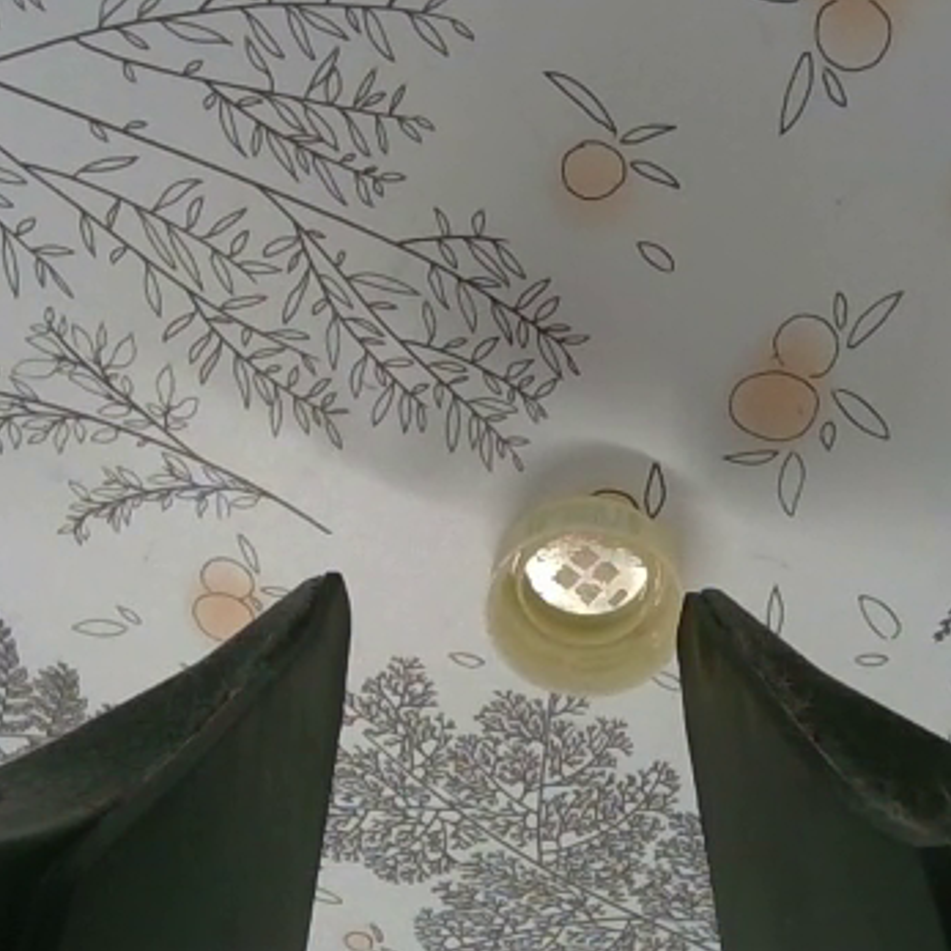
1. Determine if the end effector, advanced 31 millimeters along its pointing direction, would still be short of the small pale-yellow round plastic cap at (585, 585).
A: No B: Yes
A
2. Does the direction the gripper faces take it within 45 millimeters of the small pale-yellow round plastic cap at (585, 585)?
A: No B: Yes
B
